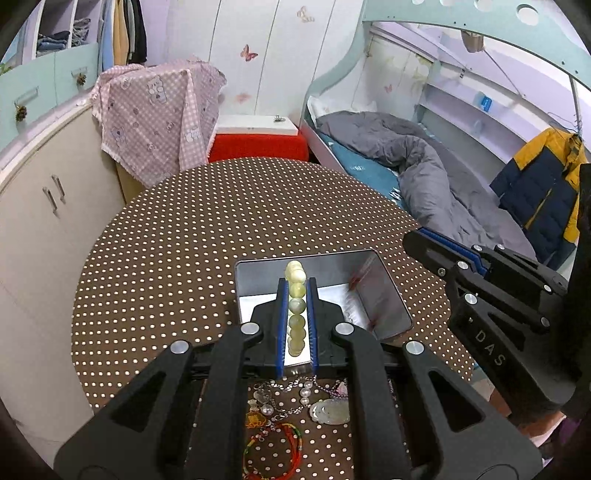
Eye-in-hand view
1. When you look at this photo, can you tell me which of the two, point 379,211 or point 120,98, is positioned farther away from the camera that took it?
Of point 379,211 and point 120,98, the one sitting further away is point 120,98.
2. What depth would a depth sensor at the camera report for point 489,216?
Point 489,216 has a depth from the camera of 0.83 m.
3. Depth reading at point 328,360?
Judging by eye, point 328,360 is 0.07 m from the camera.
